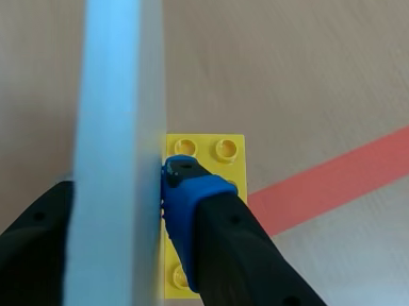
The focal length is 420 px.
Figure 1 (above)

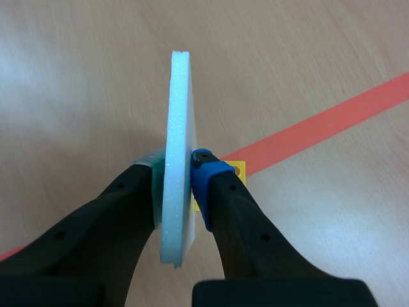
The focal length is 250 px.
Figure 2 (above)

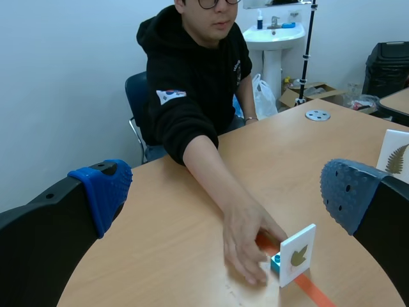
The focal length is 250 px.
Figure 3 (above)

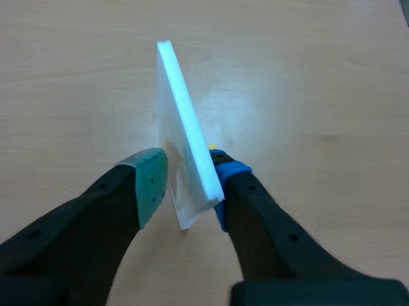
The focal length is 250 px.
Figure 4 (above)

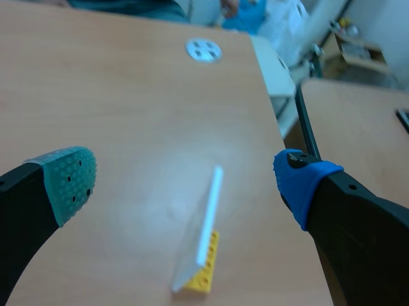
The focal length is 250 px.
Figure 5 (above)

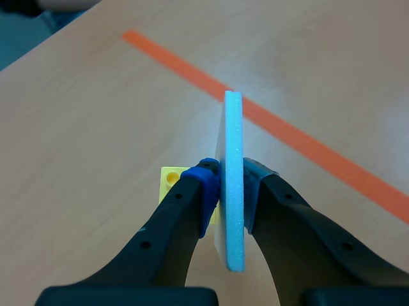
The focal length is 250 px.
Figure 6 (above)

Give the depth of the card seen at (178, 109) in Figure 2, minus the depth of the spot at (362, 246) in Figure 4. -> -0.098 m
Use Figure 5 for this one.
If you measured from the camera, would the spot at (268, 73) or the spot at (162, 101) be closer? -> the spot at (162, 101)
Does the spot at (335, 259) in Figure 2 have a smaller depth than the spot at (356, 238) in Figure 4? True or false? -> true
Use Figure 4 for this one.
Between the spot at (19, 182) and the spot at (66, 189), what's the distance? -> 0.032 m
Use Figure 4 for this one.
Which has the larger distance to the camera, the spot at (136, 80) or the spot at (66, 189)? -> the spot at (136, 80)
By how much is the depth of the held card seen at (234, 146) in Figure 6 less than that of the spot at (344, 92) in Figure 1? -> 0.090 m
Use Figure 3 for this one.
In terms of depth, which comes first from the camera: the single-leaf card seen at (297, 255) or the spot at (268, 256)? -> the single-leaf card seen at (297, 255)
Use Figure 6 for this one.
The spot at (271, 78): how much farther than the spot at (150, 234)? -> 0.181 m
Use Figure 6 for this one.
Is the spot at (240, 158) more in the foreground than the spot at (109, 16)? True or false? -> true
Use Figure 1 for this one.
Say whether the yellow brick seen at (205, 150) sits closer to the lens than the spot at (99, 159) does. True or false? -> false
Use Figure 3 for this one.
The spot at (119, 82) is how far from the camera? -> 1.030 m
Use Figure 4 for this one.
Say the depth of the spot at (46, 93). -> 0.194 m
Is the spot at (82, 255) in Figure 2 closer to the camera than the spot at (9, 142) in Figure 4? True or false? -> true
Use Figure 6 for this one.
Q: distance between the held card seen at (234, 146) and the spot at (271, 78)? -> 0.181 m
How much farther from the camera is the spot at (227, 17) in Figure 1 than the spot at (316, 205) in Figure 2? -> 0.035 m
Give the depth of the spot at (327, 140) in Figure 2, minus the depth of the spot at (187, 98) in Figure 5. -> -0.248 m
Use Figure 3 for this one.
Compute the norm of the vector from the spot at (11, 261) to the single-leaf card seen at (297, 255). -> 0.352 m
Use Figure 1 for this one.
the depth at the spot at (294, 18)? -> 0.209 m
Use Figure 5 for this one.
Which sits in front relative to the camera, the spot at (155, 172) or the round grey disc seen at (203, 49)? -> the spot at (155, 172)
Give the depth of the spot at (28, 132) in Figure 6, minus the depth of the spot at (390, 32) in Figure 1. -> 0.063 m
